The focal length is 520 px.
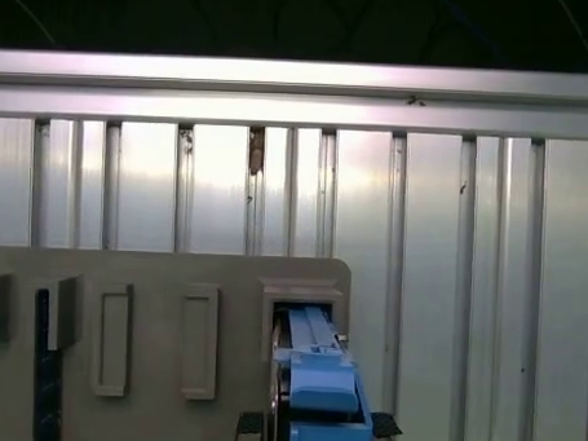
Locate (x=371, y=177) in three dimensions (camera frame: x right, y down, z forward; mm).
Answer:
(43, -24, 292)

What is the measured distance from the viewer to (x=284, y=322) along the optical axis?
0.784 ft

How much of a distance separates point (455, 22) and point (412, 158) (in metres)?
0.99

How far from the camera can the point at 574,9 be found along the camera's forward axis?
1.17 meters

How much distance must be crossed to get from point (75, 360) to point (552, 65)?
120.7 cm

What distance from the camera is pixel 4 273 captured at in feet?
0.88

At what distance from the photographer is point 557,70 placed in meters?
1.16

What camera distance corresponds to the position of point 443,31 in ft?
3.76

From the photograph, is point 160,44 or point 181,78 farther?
point 160,44

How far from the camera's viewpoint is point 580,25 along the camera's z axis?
3.830 ft

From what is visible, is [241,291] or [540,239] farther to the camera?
[540,239]

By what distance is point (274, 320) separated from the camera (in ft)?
0.82

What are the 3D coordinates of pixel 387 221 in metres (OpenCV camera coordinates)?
(0.052, 0.001, 0.292)

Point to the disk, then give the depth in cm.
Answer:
(321, 436), 12.3 cm

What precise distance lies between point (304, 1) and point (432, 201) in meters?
0.96

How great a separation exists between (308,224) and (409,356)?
9.4 centimetres

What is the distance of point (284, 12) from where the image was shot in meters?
1.13
